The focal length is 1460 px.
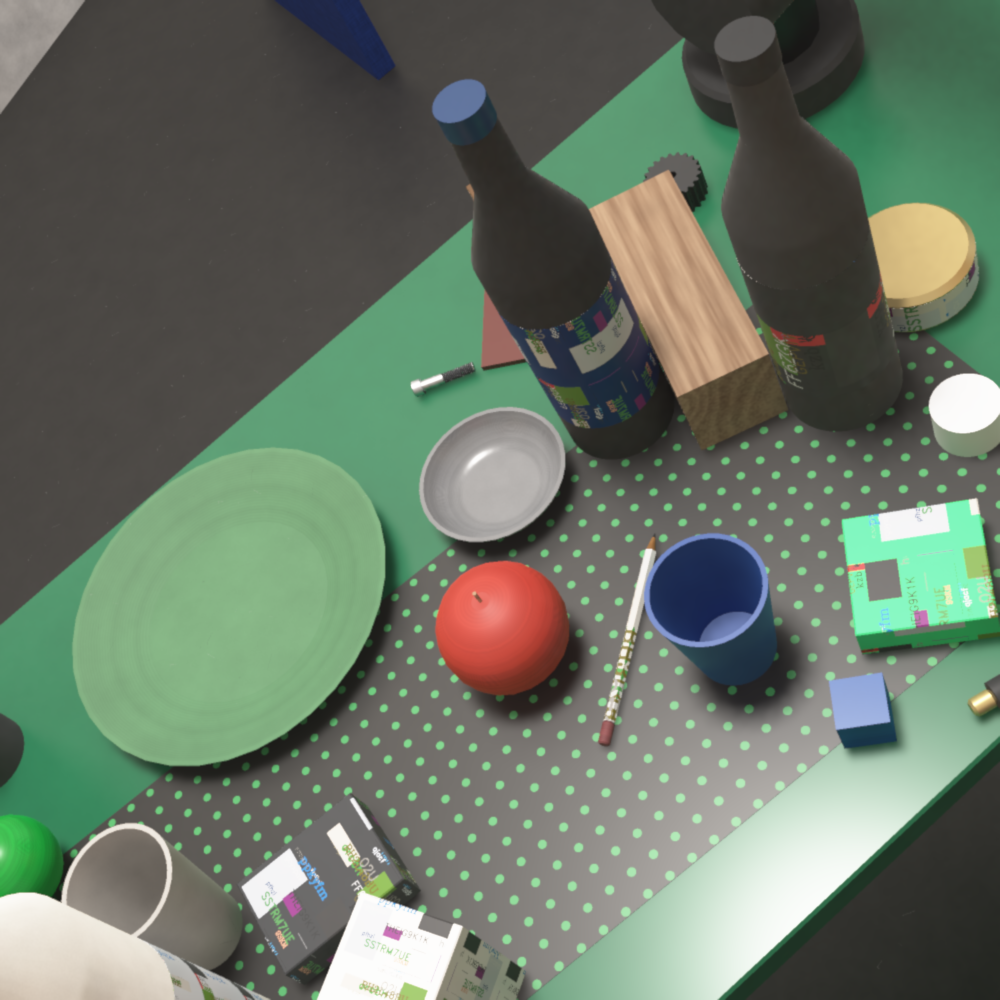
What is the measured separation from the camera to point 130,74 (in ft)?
9.795

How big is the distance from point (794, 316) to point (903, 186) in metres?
0.238

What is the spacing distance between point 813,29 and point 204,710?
2.132ft

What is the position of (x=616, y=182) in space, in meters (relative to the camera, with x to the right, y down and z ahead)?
(0.089, -0.242, 1.113)

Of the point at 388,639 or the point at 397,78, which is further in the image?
the point at 397,78

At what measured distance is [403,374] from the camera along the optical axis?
1.092 m

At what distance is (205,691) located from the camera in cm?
100.4

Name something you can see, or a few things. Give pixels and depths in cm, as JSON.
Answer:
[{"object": "can", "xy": [924, 263], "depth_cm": 93.4}, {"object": "bolt", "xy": [440, 379], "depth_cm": 106.4}]

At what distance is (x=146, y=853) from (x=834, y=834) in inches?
15.91

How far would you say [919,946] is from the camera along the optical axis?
5.314 feet

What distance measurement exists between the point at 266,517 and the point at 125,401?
1531 millimetres

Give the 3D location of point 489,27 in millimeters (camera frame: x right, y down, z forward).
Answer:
(-19, -860, 2662)

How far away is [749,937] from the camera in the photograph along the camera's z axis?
797mm

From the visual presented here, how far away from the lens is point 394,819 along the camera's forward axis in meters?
0.909

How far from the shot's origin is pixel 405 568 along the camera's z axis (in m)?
1.002

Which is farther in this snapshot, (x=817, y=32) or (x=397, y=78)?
(x=397, y=78)

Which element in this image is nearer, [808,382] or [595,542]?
[808,382]

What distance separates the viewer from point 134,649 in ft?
3.412
